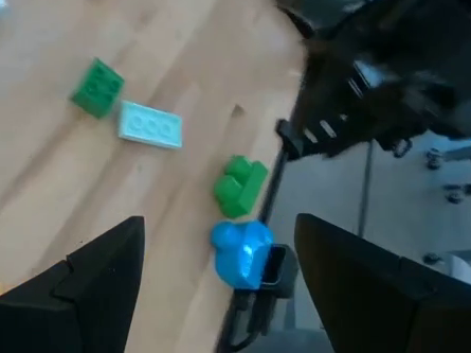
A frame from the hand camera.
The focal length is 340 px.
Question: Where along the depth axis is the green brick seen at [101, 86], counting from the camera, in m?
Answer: It's about 0.285 m away.

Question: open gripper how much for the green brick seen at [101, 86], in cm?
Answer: I'd estimate 3.0 cm.

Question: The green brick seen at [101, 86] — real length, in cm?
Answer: Looks like 4.2 cm.

